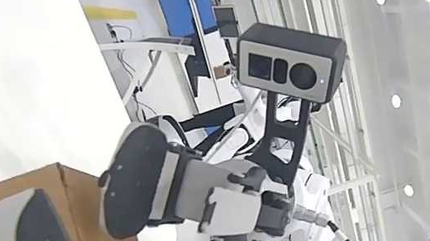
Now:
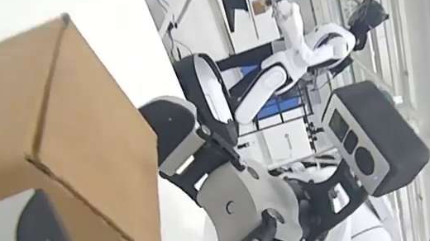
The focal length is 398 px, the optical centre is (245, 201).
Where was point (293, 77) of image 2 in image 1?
[254, 138]
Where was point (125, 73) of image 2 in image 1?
[95, 150]
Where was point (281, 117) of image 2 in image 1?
hidden
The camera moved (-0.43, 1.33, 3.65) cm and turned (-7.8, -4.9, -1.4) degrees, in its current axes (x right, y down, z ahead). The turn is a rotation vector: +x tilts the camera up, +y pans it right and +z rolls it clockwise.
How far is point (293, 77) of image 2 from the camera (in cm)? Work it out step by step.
Match in image 1: (254, 138)
Lens distortion: small
Without the rotation = (254, 138) rotated by (7.8, 4.9, 1.4) degrees = (291, 81)
Parallax in y = 81 − 77 = 4 px, too small to triangulate
Depth by eye ≈ 274.7 cm
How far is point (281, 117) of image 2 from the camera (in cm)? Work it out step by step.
Match in image 1: hidden, so can't triangulate
Depth by eye ≈ 502.4 cm
